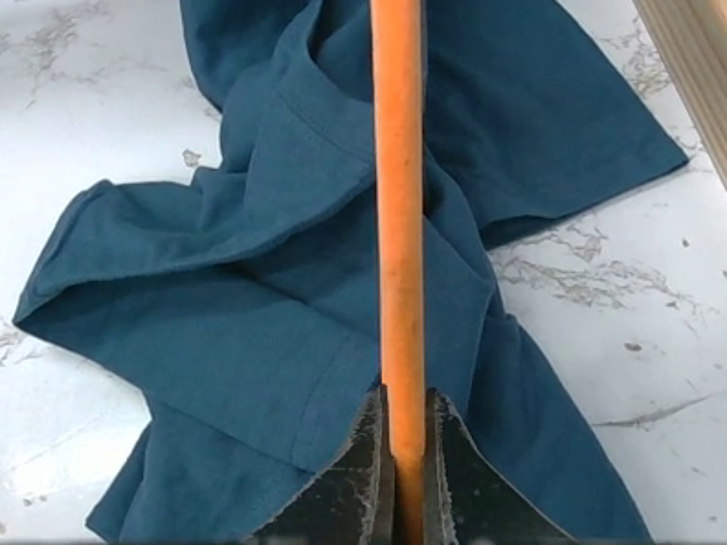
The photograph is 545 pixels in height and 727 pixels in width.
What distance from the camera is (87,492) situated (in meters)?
0.29

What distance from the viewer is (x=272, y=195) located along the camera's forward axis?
25.6 centimetres

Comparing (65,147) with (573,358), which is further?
(65,147)

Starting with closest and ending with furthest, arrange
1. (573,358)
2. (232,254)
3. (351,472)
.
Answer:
(351,472)
(232,254)
(573,358)

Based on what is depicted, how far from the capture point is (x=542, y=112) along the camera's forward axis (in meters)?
0.35

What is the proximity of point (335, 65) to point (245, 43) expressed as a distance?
0.237 ft

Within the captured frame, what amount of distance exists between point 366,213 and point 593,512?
14.0cm

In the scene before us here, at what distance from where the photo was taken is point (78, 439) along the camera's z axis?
11.76 inches

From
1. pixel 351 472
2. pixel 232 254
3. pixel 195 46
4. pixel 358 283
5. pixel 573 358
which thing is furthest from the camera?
pixel 195 46

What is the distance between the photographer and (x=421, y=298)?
104 millimetres

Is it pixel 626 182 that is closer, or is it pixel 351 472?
pixel 351 472

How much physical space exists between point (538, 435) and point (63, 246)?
19.6 cm

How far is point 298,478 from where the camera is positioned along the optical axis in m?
0.26

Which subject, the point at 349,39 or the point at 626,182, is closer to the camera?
the point at 349,39

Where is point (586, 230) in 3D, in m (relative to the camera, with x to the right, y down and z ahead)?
(0.104, -0.020, 0.328)

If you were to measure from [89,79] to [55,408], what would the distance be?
0.17 metres

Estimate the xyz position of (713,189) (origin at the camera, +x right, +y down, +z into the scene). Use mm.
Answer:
(168, -40, 335)

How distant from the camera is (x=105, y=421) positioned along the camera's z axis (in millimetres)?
302

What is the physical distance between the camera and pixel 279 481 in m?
0.27

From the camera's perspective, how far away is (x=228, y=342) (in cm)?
28.3

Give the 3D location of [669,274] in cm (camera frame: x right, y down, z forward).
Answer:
(13.9, 0.1, 31.6)

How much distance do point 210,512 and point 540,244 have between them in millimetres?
182
